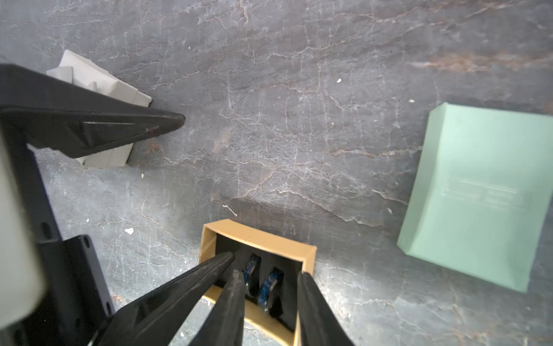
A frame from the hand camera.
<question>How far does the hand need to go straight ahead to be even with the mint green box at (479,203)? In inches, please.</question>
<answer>0.8</answer>
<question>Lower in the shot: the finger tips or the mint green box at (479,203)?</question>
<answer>the finger tips</answer>
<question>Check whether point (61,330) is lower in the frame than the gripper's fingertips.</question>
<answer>yes</answer>
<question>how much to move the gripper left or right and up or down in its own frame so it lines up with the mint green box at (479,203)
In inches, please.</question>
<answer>right: 4.1, then up: 1.2</answer>
